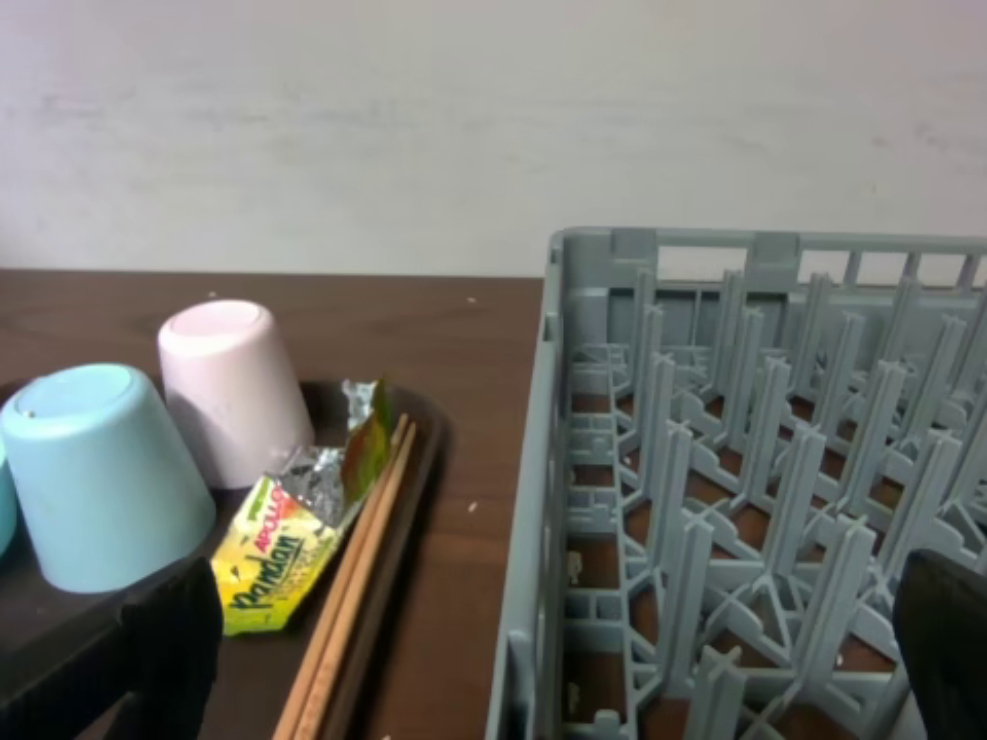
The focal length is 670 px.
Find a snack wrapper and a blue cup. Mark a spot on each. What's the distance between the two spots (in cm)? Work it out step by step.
Snack wrapper: pixel (301, 506), depth: about 31.7 cm
Blue cup: pixel (118, 506), depth: about 28.6 cm
Difference in the image plane: about 6.8 cm
Depth difference = 31.7 - 28.6 = 3.1 cm
Distance = sqrt(difference in the image plane^2 + depth difference^2) = sqrt(6.8^2 + 3.1^2) = 7.5 cm
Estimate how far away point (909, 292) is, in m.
0.392
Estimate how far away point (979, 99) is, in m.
0.530
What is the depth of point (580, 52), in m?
0.520
